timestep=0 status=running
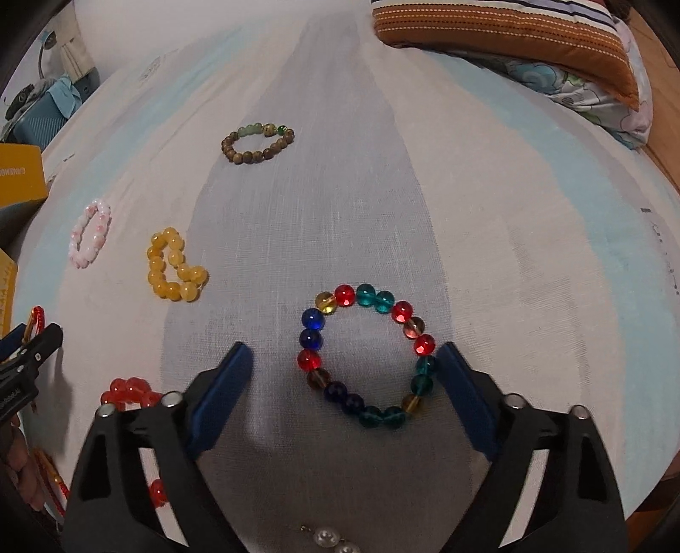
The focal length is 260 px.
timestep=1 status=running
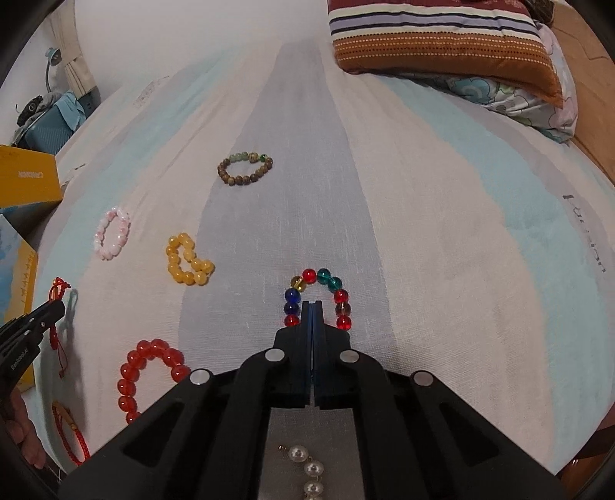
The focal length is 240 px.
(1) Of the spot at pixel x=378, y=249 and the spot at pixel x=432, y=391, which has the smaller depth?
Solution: The spot at pixel x=432, y=391
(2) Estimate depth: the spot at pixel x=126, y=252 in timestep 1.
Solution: Roughly 0.182 m
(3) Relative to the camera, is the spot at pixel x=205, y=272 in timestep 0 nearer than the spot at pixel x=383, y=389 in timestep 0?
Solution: No
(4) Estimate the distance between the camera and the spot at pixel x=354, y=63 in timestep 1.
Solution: Roughly 0.497 m
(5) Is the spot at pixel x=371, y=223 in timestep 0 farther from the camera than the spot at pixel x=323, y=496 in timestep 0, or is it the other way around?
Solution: The spot at pixel x=371, y=223 in timestep 0
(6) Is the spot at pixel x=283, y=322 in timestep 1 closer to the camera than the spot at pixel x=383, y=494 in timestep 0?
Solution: No
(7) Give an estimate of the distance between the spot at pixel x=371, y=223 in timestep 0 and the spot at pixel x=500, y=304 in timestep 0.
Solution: Roughly 0.085 m
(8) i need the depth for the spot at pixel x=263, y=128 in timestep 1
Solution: Roughly 0.307 m
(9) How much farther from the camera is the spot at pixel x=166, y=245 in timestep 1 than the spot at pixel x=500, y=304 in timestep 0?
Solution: 0.063 m
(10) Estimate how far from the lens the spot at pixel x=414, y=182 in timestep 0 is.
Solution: Roughly 0.163 m
